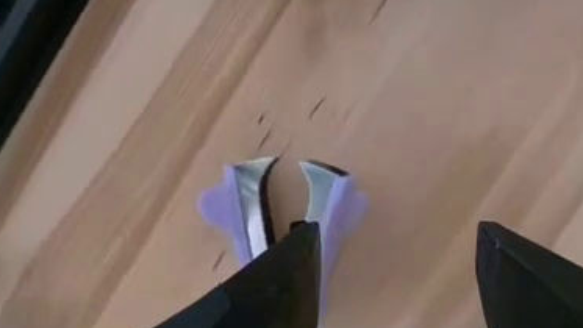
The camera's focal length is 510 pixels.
<question>Tell me how far into the scene the lilac staple remover seen at x=253, y=206 sits, measured from the camera. In centimetres, please. Tell me briefly.</question>
<answer>16 cm from the camera.</answer>
<question>How far off is the spot at pixel x=419, y=219 from whoever took this picture? In centimetres, please. Tell me briefly.</question>
<answer>The spot at pixel x=419, y=219 sits about 16 cm away.</answer>
<question>Give the depth of the spot at pixel x=438, y=213 relative to the camera. In centimetres, please. Tell me briefly.</question>
<answer>Roughly 15 cm from the viewpoint.</answer>
<question>How far into the scene is the spot at pixel x=366, y=121, counting from the camera? In centimetres, please. Tell me briefly.</question>
<answer>Close to 16 cm.</answer>
<question>how much farther is the spot at pixel x=111, y=222 compared to the spot at pixel x=393, y=291
In centimetres, please. Tell me briefly.</question>
<answer>Looks like 3 cm.</answer>
<question>What's the depth of the spot at pixel x=119, y=194 in this frame? In centimetres, please. Tell me briefly.</question>
<answer>I'd estimate 18 cm.</answer>
